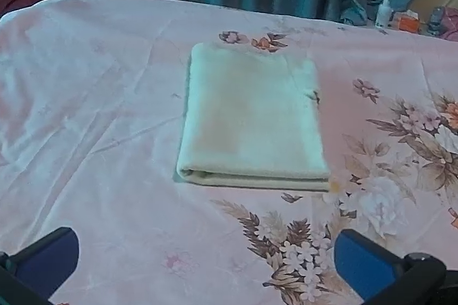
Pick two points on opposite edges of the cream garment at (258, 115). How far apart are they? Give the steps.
Real size ≈ 18.3 cm
Edges: (184, 111), (318, 119)
Apparent size = √((318 − 184)² + (119 − 111)²) = 134 px
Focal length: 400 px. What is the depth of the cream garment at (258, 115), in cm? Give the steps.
Depth = focal length × real size / apparent size = 400 × 18.3 / 134 = 54.6 cm
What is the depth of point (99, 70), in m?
0.635
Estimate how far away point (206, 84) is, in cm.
57.9
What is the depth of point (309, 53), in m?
0.700
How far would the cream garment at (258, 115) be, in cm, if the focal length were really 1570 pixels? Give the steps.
Depth = focal length × real size / apparent size = 1570 × 18.3 / 134 = 214.4 cm
